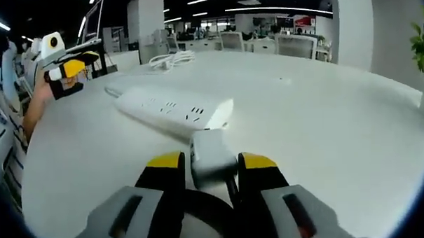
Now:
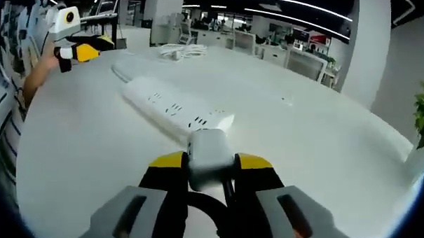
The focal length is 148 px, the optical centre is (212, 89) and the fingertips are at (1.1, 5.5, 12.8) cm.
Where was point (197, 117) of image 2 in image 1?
[194, 108]
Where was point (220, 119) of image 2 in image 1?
[218, 104]
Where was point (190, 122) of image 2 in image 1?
[187, 114]
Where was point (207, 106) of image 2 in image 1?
[203, 97]
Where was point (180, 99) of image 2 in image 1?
[174, 97]
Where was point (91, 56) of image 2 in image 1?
[78, 69]
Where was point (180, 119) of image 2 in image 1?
[176, 114]
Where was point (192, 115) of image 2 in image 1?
[188, 108]
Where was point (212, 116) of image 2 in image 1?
[209, 103]
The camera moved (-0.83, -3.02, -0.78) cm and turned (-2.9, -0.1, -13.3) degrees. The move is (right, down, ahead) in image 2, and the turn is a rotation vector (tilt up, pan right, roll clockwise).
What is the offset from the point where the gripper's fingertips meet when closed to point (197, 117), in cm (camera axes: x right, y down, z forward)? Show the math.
In image 1: (194, 108)
Lens distortion: small
Without the rotation = (194, 108) rotated by (2.9, 0.1, 13.3) degrees = (191, 96)
Shift in y = 96 - 117 = -21 px
Pixels from centre = 96 - 89 = 7 px
Depth = (focal length · move down - pixels from centre · move ahead) / shift = (148 · (-3.02) - 7 · (-0.78)) / (-21) = (-446.96 - (-5.46)) / (-21) = -441.5 / (-21) = 21.0 cm
Right of the camera = (x - centre x) · depth / focal length = (197 - 212) · 21.0 / 148 = -2.1 cm
Down from the camera = (y - centre y) · depth / focal length = (117 - 89) · 21.0 / 148 = 4.0 cm
Offset = (right, down, depth) - fingertips = (-2.1, 4.0, 21.0) - (1.1, 5.5, 12.8) = (-3.2, -1.5, 8.2) cm
If I closed now, would that point be between the fingertips? no
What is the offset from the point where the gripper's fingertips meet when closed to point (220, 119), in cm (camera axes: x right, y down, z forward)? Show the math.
In image 1: (218, 104)
Lens distortion: small
Without the rotation = (218, 104) rotated by (2.9, 0.1, 13.3) degrees = (215, 98)
Shift in y = 98 - 119 = -21 px
Pixels from centre = 98 - 89 = 9 px
Depth = (focal length · move down - pixels from centre · move ahead) / shift = (148 · (-3.02) - 9 · (-0.78)) / (-21) = (-446.96 - (-7.02)) / (-21) = -439.94 / (-21) = 20.9 cm
Right of the camera = (x - centre x) · depth / focal length = (220 - 212) · 20.9 / 148 = 1.1 cm
Down from the camera = (y - centre y) · depth / focal length = (119 - 89) · 20.9 / 148 = 4.2 cm
Offset = (right, down, depth) - fingertips = (1.1, 4.2, 20.9) - (1.1, 5.5, 12.8) = (0.0, -1.3, 8.1) cm
If I closed now, would that point be between the fingertips? no
